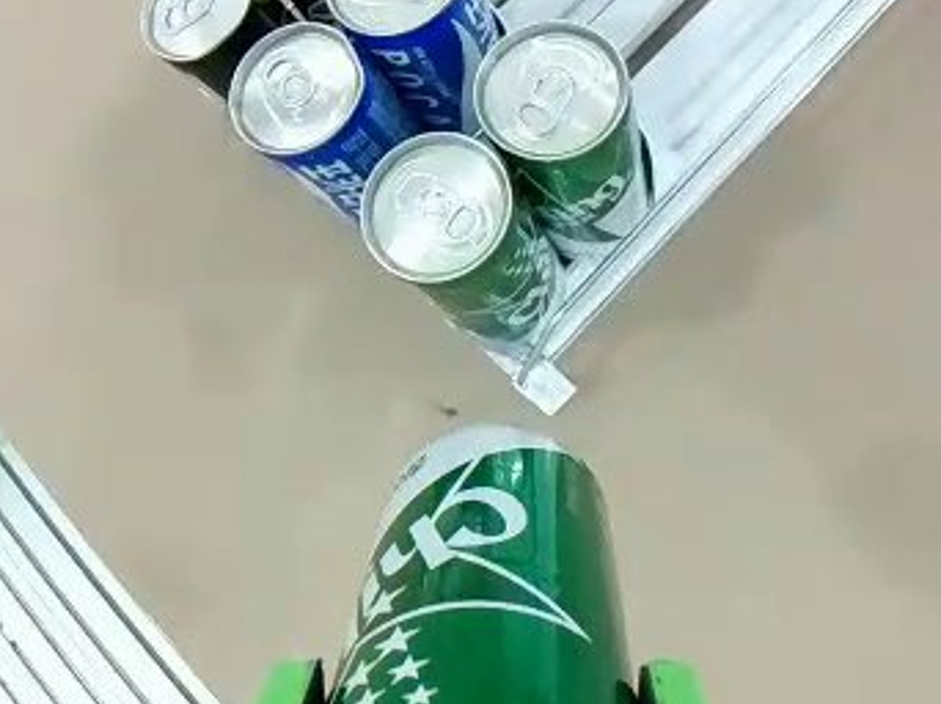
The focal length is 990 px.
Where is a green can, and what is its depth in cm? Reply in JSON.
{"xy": [447, 224], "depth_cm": 31.8}
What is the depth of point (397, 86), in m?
0.367
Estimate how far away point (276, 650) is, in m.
0.474
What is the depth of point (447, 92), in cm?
37.5
